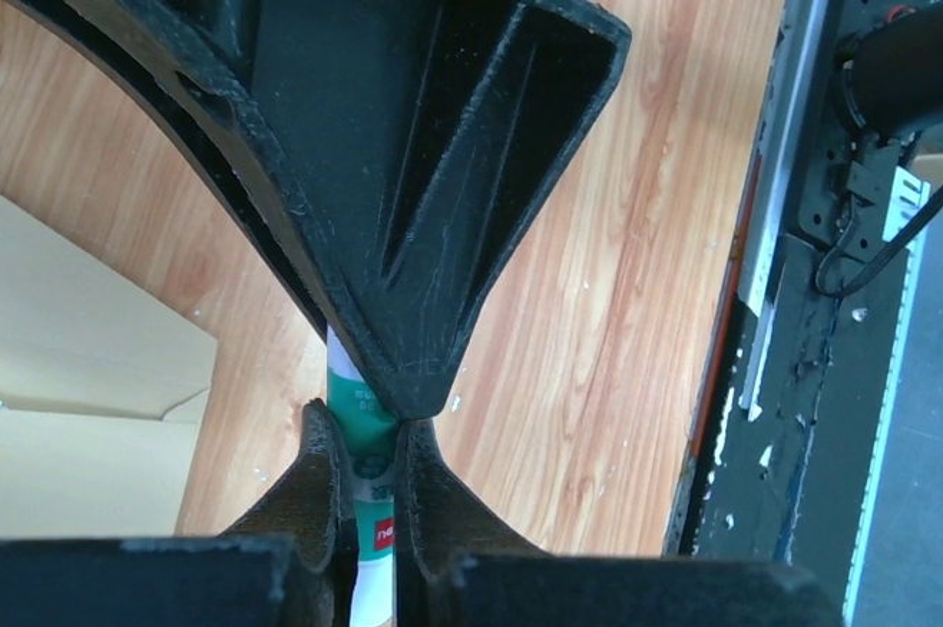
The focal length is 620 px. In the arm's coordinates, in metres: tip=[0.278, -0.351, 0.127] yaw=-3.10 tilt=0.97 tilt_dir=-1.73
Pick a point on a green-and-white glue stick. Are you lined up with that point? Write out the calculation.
Green-and-white glue stick: pixel (366, 423)
Where the gripper would land if it went straight down: (298, 403)
Error right in the image ≈ -0.009 m (measured parallel to the ground, though from here the point appears right of the landing spot)
Error up in the image ≈ 0.001 m
Image right, in the arm's axes = (cos(yaw), sin(yaw)) = (cos(-3.10), sin(-3.10)) = (-0.999, -0.042)
Image up, in the arm's axes = (-sin(yaw), cos(yaw)) = (0.042, -0.999)
Move = error right × image right + error up × image up = -0.009 × (-0.999, -0.042) + 0.001 × (0.042, -0.999) = (0.009, -0.001) m
New position = tip + move = (0.278, -0.351) + (0.009, -0.001) = (0.287, -0.352) m
Length of the move = √(0.009² + (-0.001)²) = 0.009 m
Lined up (within 0.02 m)? 0.009 < 0.02, so yes
